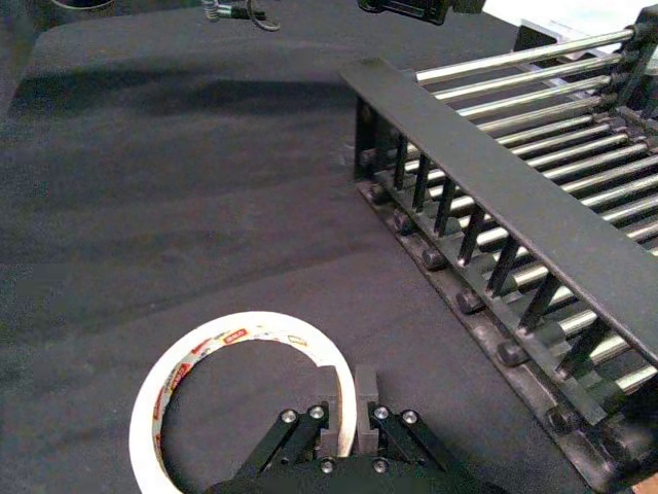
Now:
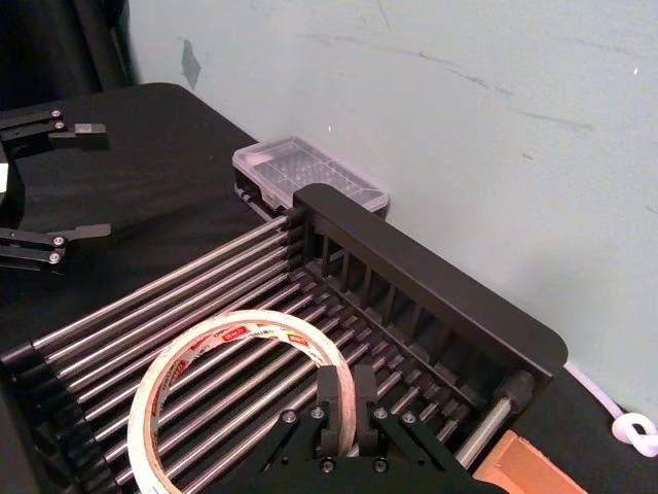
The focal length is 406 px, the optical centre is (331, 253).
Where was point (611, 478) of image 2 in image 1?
out of view
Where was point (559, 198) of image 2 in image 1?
out of view
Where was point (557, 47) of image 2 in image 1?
out of view
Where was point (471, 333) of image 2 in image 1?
out of view
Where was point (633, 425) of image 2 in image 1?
out of view
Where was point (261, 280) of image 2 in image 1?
[573, 108]
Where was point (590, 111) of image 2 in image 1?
out of view
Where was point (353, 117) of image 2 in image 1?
out of view
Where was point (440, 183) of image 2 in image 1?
out of view
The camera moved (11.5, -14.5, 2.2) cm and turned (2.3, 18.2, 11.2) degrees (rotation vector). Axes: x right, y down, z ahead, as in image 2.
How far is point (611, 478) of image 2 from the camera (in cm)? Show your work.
Match in image 1: out of view, so can't triangulate
Estimated depth ≈ 25.8 cm
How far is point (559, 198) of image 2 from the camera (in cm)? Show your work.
Match in image 1: out of view, so can't triangulate
Estimated depth ≈ 27.0 cm
